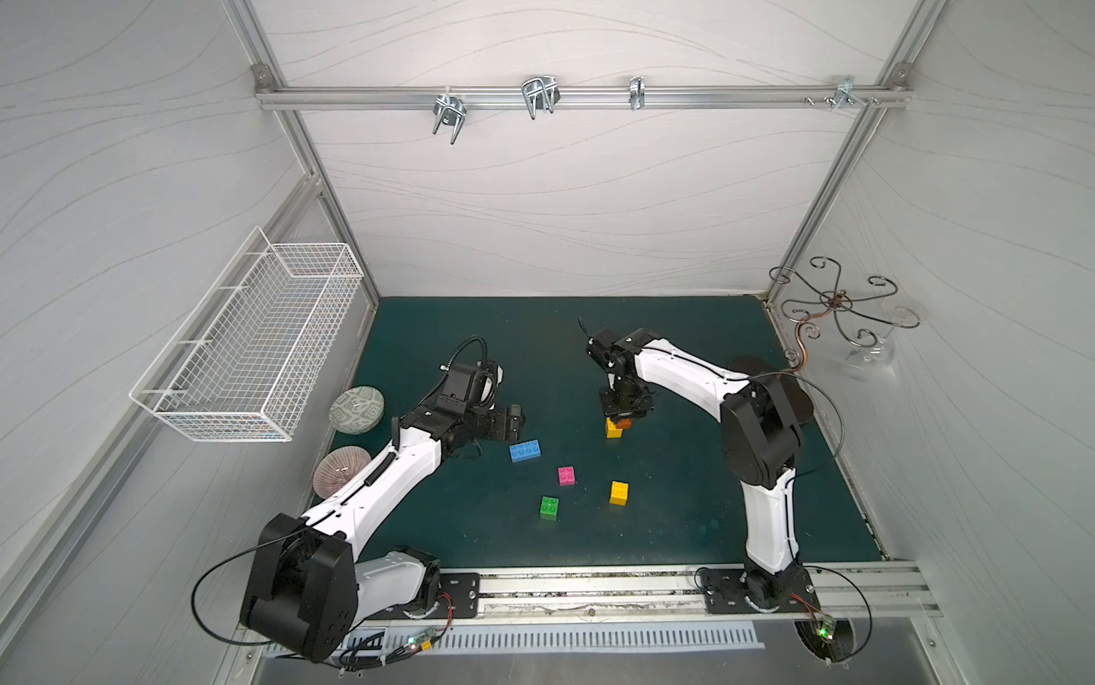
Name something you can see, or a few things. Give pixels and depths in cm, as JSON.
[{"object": "yellow lego brick", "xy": [619, 491], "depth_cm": 83.5}, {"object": "blue long lego brick", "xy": [520, 452], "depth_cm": 91.6}, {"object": "aluminium base rail", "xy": [857, 592], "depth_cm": 68.1}, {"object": "green lego brick", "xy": [550, 506], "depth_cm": 81.8}, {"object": "metal scroll cup stand", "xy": [811, 311], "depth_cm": 81.6}, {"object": "pink lego brick", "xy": [567, 474], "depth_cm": 88.1}]
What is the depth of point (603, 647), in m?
0.709
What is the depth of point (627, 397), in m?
0.794
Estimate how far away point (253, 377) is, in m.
0.679
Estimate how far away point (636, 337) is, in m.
0.716
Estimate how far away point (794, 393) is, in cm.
101.7
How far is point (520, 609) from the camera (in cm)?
73.7
